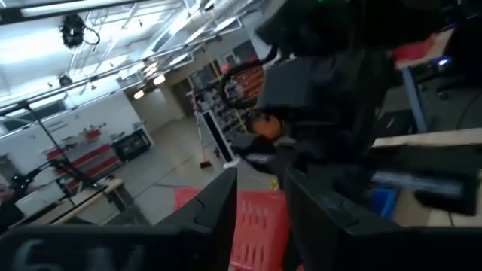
Determine the lateral and vertical displacement of the end effector required to align it with the blue basket located at (382,196) in the tool frame.
right by 16.2 centimeters, then down by 11.4 centimeters

Question for the scene: gripper goes 40 centimeters ahead in its facing direction — is the blue basket located at (382,196) still beyond it? Yes or no?
no

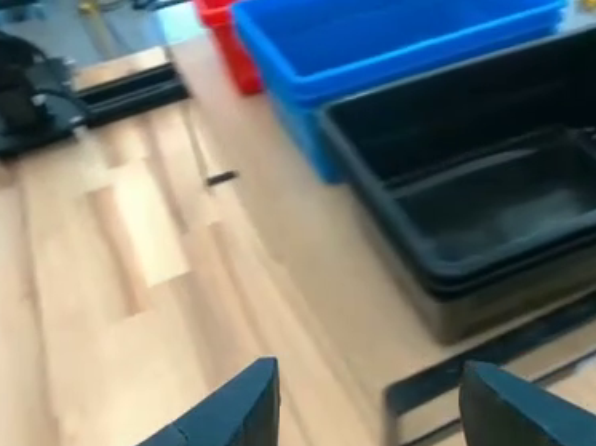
Determine the lateral and vertical displacement of the end effector required to align it with the blue basket located at (333,45) in the tool frame.
left by 0.8 centimeters, then up by 8.6 centimeters

Question for the scene: gripper goes 10 centimeters ahead in its facing direction — is the black basket located at (528,155) still beyond it? Yes or no?
yes

